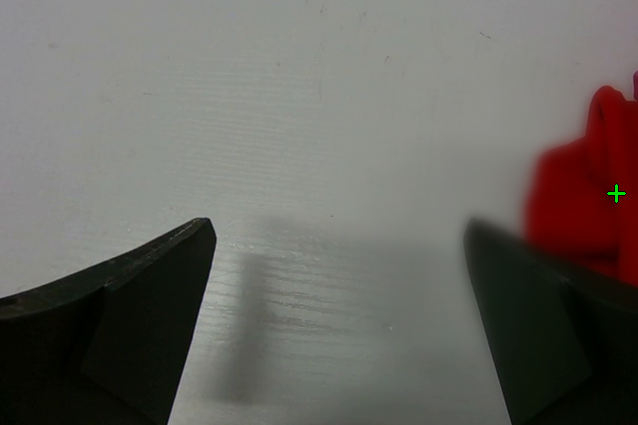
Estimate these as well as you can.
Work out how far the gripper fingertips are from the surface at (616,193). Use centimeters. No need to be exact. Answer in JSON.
{"value_cm": 11}
